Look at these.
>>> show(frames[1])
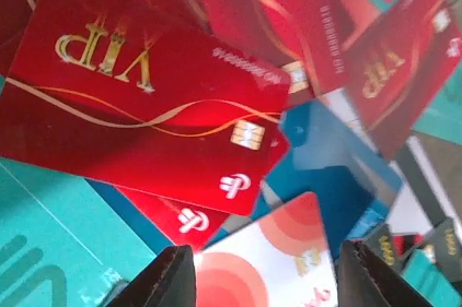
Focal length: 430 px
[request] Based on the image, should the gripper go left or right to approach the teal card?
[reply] Right.
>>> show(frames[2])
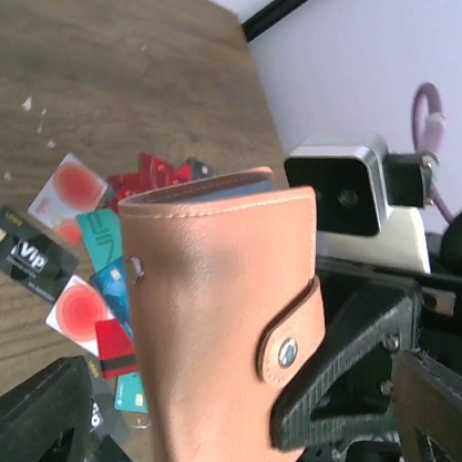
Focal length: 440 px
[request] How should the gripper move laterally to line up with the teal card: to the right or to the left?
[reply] Left.
